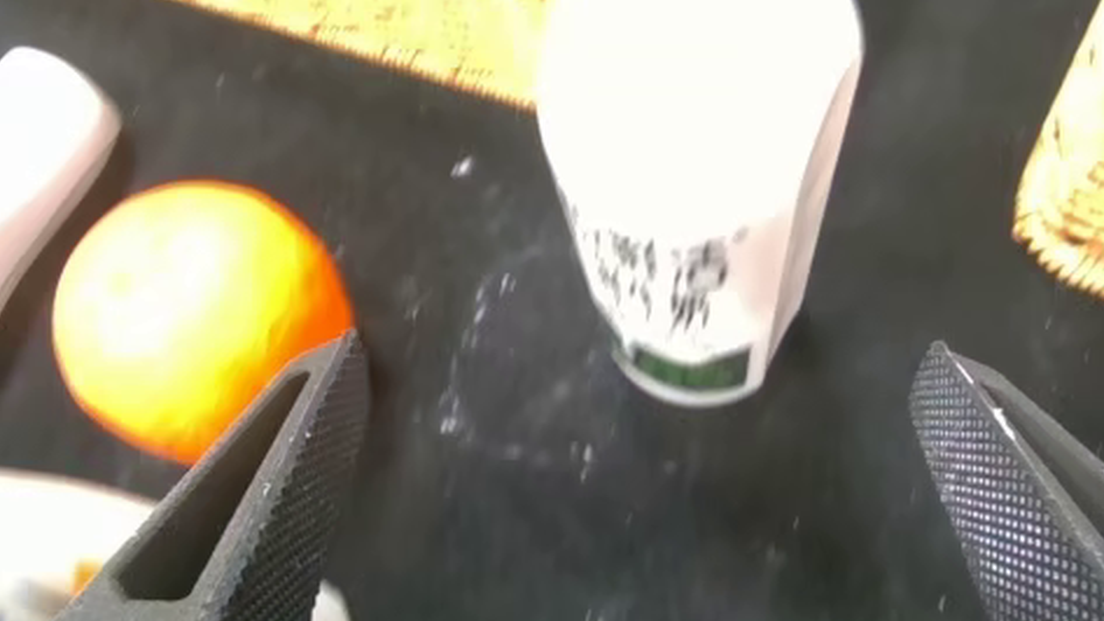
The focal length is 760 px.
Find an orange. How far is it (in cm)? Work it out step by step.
Location: (201, 290)
Opposite edges: (78, 399), (292, 215)
Size in the image = √((292 - 78)² + (399 - 215)²) = 282 px
Physical size ≈ 7.0 cm
Distance from the camera = focal length × physical size / size in the image = 760 × 7.0 / 282 = 18.9 cm
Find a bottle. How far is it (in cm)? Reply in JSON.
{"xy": [699, 66], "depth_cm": 11.6}
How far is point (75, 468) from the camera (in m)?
0.247
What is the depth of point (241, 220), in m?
0.191
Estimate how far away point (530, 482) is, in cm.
22.0
